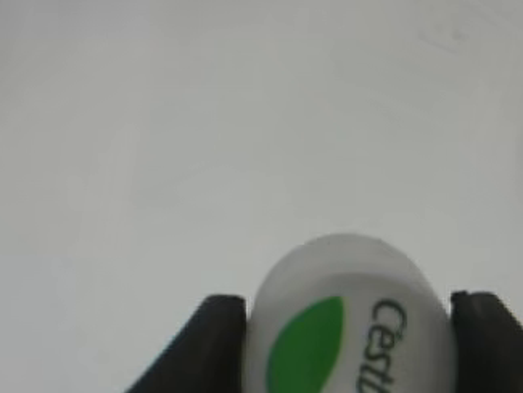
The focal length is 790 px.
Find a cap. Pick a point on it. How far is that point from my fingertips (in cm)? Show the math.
Where the fingertips would meet: at (351, 355), depth: about 12.1 cm
Cap: at (351, 379), depth: about 10.5 cm
Forward = object depth - fingertip depth = 10.5 - 12.1 = -1.6 cm
Right of the fingertips: about 0.0 cm
Down from the fingertips: about 0.0 cm
Straight-line distance = sqrt(forward^2 + right^2 + down^2) = sqrt((-1.6)^2 + 0.0^2 + 0.0^2) = 1.6 cm
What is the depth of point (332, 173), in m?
0.163
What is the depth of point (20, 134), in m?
0.169
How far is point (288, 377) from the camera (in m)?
0.105
